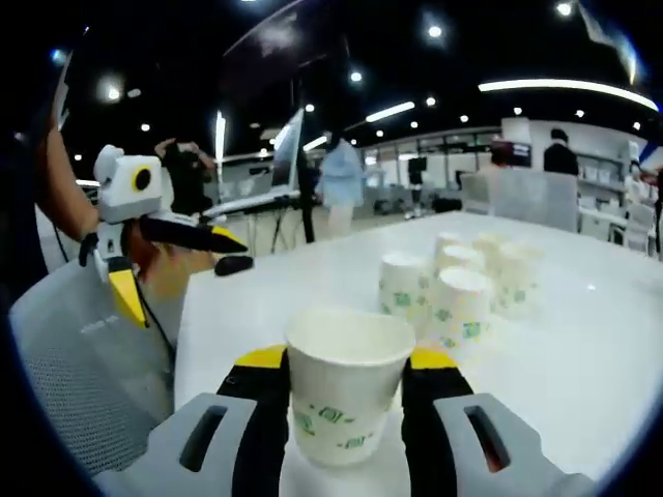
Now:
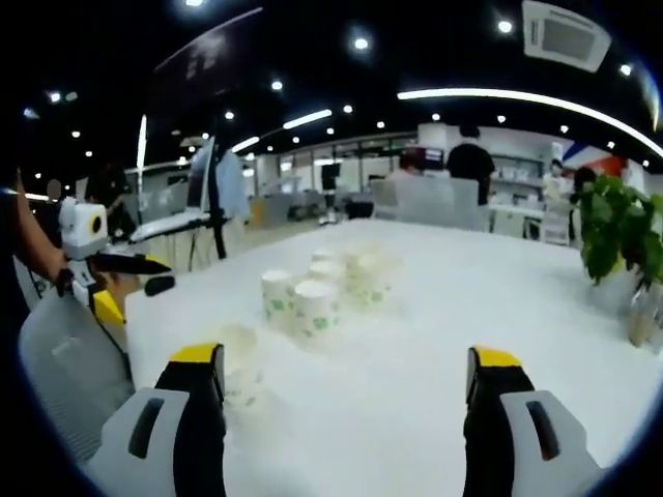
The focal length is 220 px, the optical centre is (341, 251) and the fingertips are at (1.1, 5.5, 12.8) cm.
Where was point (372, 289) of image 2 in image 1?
[516, 286]
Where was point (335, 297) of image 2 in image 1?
[494, 292]
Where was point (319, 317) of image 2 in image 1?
[473, 319]
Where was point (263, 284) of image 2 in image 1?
[384, 269]
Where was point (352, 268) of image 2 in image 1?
[493, 258]
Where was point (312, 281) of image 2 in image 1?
[458, 268]
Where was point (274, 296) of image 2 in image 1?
[398, 287]
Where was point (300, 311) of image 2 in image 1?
[445, 308]
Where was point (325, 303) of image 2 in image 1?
[485, 299]
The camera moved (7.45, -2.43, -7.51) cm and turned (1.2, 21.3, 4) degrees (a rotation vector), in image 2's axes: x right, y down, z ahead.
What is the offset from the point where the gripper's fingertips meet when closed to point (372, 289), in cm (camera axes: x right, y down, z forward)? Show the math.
Same point in image 1: (516, 286)
Lens distortion: too large to triangulate
Depth ≈ 32.9 cm
Right of the camera = (x − centre x) × depth ÷ focal length = (372 − 341) × 32.9 ÷ 220 = 4.6 cm
Down from the camera = (y − centre y) × depth ÷ focal length = (289 − 251) × 32.9 ÷ 220 = 5.7 cm
Offset = (right, down, depth) − fingertips = (4.6, 5.7, 32.9) − (1.1, 5.5, 12.8) = (3.5, 0.2, 20.1) cm
Between the fingers? no
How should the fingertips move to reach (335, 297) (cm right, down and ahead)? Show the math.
Same point in image 1: (494, 292)
Lens distortion: too large to triangulate
Depth ≈ 26.4 cm
Right of the camera = (x − centre x) × depth ÷ focal length = (335 − 341) × 26.4 ÷ 220 = -0.7 cm
Down from the camera = (y − centre y) × depth ÷ focal length = (297 − 251) × 26.4 ÷ 220 = 5.5 cm
Offset = (right, down, depth) − fingertips = (-0.7, 5.5, 26.4) − (1.1, 5.5, 12.8) = (-1.8, 0.0, 13.6) cm
Between the fingers? no
